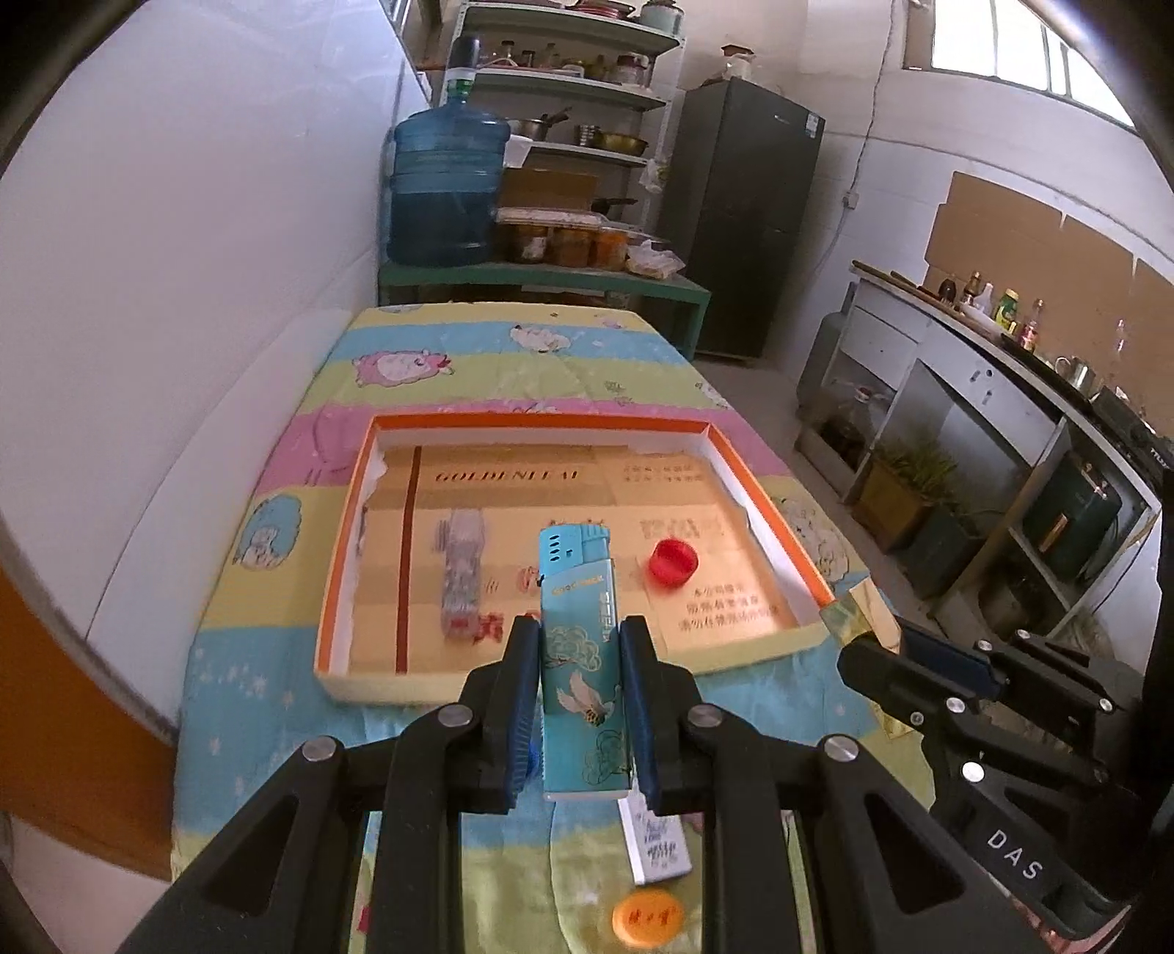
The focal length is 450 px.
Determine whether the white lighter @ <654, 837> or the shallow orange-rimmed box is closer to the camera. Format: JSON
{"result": "white lighter"}
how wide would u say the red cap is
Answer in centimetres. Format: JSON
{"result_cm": 3.0}
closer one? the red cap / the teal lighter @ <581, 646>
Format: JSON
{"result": "teal lighter"}
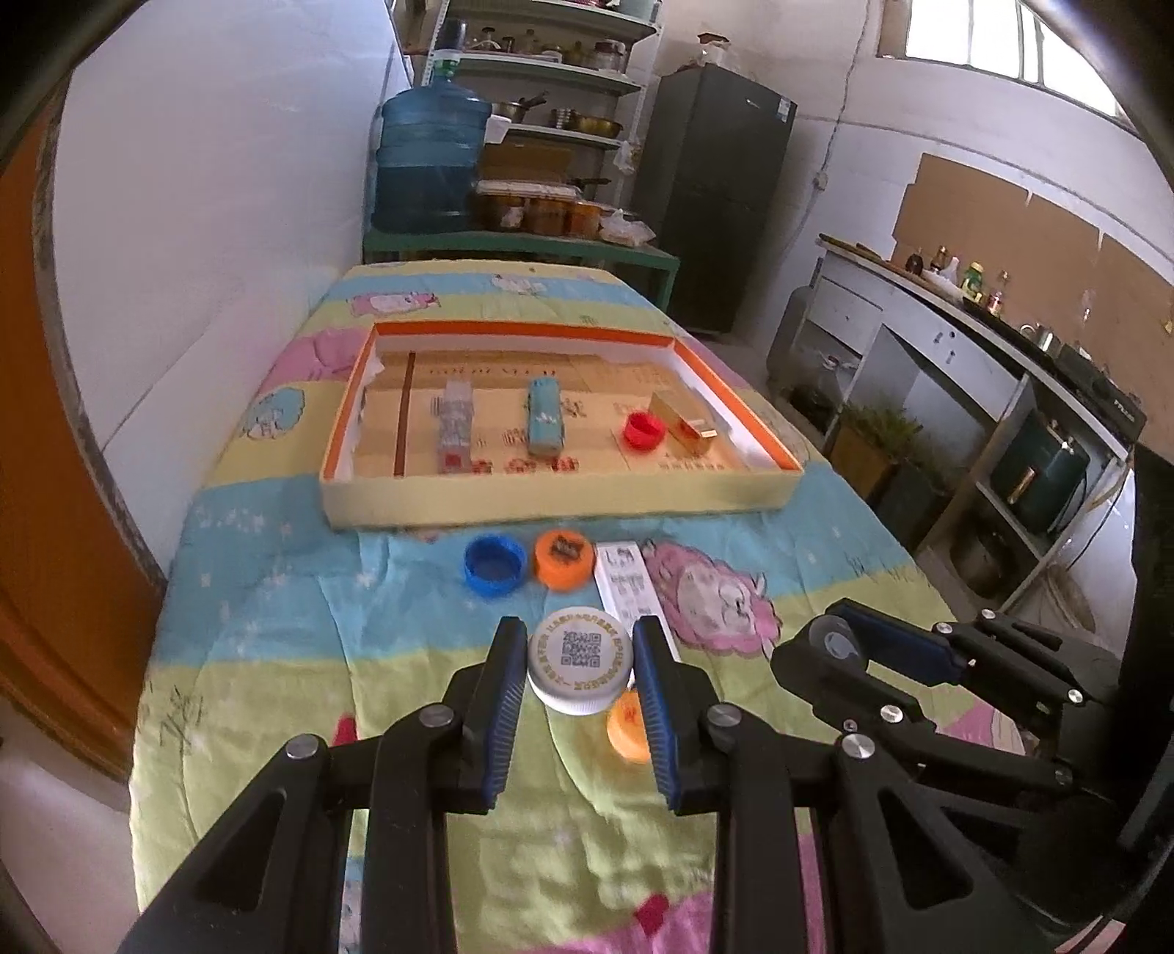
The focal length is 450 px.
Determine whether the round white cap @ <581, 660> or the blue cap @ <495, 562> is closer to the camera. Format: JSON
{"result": "round white cap"}
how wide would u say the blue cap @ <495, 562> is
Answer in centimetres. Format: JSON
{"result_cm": 3.0}
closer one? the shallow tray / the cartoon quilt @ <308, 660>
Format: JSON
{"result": "cartoon quilt"}
